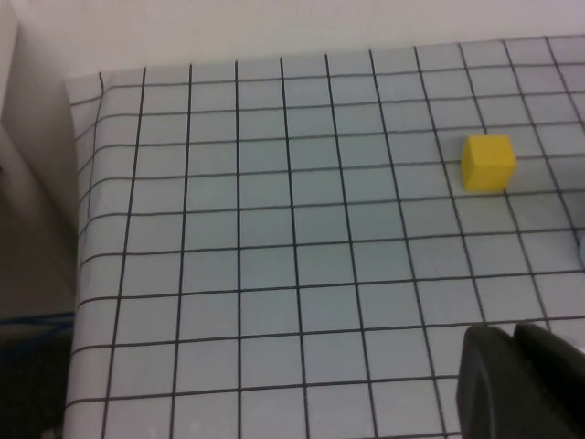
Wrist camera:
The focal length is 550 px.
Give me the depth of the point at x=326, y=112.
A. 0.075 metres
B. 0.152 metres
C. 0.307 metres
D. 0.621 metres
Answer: D.
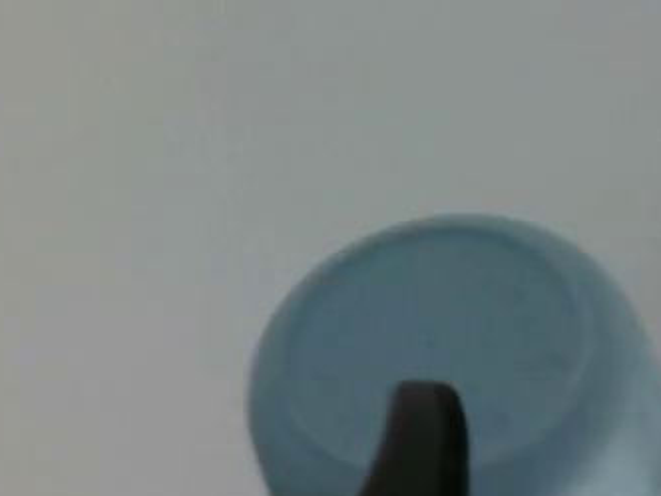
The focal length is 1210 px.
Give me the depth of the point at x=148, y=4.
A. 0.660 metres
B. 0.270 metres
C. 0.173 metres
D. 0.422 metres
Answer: B.
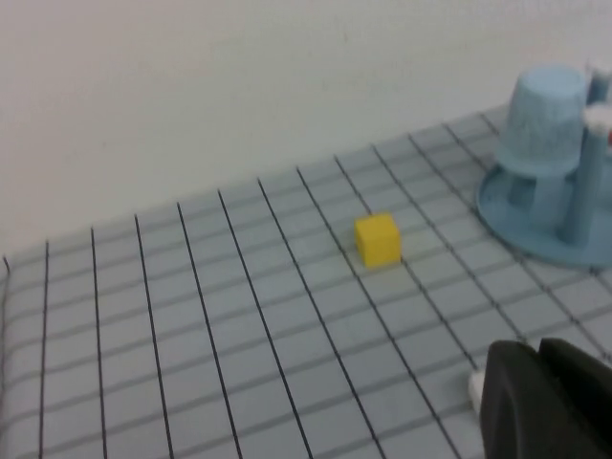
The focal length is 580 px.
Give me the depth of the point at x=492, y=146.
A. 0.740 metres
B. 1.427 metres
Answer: A.
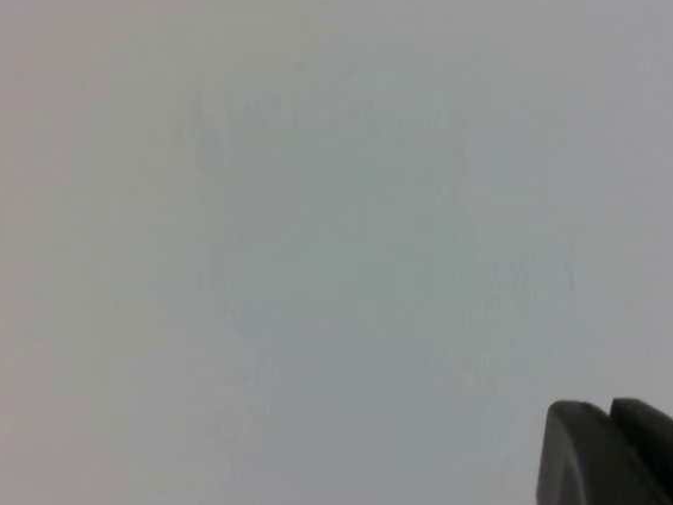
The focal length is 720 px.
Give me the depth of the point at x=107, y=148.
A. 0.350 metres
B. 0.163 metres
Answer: A.
